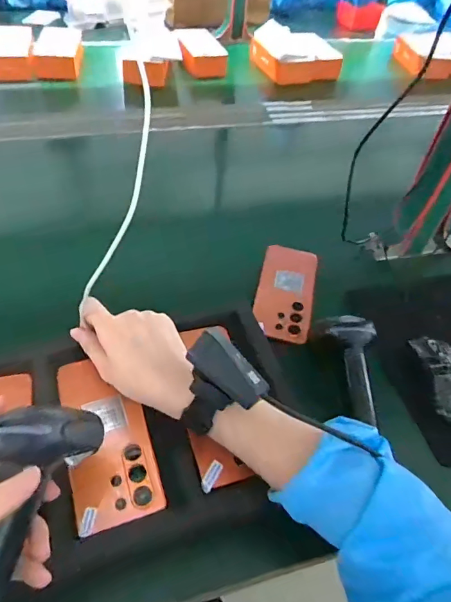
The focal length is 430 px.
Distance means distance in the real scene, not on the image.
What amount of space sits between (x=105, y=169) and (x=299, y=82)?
646 mm

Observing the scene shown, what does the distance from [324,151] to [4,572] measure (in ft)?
4.197

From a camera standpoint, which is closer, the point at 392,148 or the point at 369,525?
the point at 369,525

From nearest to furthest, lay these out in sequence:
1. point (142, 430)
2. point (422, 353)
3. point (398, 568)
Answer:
point (398, 568) < point (142, 430) < point (422, 353)

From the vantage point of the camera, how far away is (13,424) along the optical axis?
30.7 cm

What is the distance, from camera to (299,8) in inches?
56.53

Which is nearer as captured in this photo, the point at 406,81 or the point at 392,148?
the point at 392,148

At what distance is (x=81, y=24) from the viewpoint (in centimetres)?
121.7

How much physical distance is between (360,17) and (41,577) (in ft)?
5.493

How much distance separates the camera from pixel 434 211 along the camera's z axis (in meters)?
0.642

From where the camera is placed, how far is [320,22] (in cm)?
142.8

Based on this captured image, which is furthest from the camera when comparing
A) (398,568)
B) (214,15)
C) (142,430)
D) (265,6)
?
(265,6)

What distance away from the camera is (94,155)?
1.307 m

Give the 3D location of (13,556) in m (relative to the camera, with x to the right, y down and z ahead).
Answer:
(-0.143, 0.171, 0.288)

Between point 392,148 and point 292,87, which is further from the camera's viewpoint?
point 292,87

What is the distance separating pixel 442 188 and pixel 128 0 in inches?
46.27

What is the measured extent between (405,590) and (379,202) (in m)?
0.801

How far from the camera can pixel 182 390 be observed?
387 millimetres

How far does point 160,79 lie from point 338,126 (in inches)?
20.65

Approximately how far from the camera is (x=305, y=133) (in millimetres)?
1323

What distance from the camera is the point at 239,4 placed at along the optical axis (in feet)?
3.884

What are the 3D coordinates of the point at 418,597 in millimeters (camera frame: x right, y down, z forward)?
(132, 204, 310)

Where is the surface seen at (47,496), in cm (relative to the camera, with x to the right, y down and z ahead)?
(-13.6, 14.8, 32.5)
